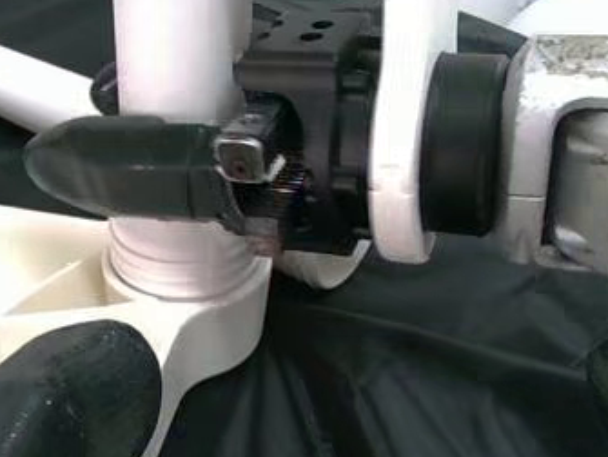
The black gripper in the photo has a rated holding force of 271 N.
Prompt: How far from the point at (409,374) is the point at (256,82) in inches? Round it.
Response: A string stretched from the point at (256,82) to the point at (409,374) would measure 4 in.

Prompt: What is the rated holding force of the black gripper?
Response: The black gripper's rated holding force is 271 N.

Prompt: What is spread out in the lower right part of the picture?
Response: It is a wrinkled black sheet.

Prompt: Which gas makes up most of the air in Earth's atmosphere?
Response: Nitrogen

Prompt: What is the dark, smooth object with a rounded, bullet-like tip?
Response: A gripper finger

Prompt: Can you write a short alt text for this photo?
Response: A black robotic gripper on a metal arm is positioned among white tubular parts.

